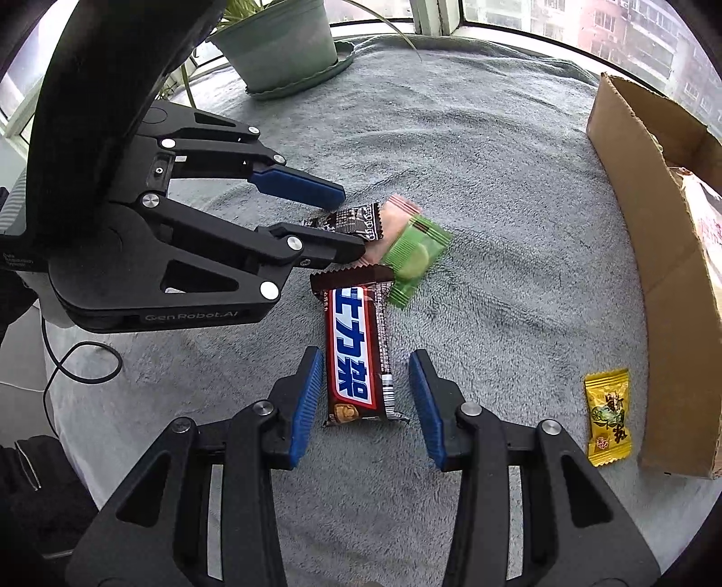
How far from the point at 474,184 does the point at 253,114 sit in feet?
0.867

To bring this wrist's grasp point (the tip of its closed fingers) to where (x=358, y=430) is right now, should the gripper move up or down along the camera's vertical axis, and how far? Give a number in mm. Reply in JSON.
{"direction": "down", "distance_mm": 32}

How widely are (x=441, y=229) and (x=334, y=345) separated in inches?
3.19

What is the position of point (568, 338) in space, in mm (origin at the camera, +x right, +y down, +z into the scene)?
(102, 26, 108)

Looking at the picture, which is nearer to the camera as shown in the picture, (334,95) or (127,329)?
(127,329)

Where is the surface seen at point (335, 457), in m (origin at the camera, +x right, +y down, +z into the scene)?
(-0.013, 0.083, 0.116)

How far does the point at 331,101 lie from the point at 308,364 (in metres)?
0.247

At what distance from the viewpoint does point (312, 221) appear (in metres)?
0.169

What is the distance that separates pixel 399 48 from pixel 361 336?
14.32 inches

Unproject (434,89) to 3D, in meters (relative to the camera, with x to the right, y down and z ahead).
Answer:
(0.066, -0.180, 0.204)

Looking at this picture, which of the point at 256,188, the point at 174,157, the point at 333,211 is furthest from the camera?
the point at 256,188

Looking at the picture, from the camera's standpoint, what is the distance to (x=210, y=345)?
0.514 ft

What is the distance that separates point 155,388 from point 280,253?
0.532 feet

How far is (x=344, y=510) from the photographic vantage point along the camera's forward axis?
103mm

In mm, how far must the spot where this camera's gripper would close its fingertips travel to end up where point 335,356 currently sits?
20

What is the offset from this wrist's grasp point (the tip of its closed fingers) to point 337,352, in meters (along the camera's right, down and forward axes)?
(-0.012, -0.008, -0.014)

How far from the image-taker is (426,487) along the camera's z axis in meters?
0.100

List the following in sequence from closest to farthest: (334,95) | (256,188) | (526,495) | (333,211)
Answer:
(526,495) → (333,211) → (256,188) → (334,95)

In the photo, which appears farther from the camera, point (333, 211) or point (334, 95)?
point (334, 95)

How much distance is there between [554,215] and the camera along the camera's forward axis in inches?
5.27

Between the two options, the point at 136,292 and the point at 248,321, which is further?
the point at 248,321

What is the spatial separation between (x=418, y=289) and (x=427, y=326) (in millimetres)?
20

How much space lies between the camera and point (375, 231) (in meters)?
0.150

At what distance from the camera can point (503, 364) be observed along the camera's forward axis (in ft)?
0.374

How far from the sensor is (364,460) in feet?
0.368

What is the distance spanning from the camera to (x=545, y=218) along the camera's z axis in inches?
5.30

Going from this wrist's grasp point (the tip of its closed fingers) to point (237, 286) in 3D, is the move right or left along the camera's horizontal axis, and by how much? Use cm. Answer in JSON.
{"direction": "left", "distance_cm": 4.3}
